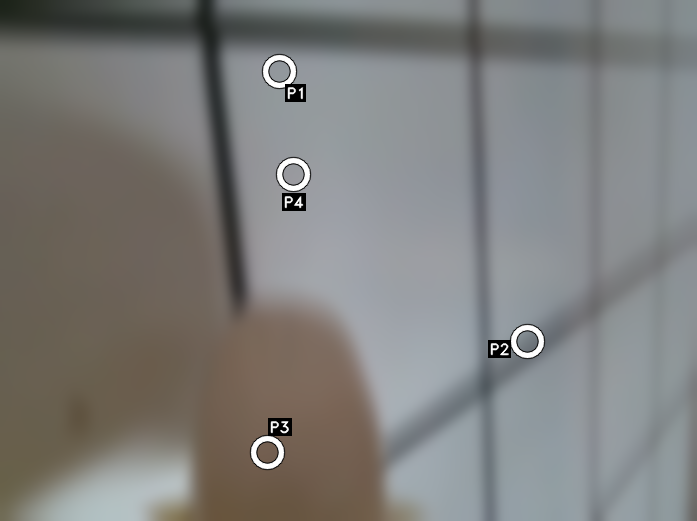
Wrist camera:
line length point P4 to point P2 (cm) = 13
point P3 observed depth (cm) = 7
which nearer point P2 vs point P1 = point P1
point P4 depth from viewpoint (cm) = 14
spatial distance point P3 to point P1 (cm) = 9
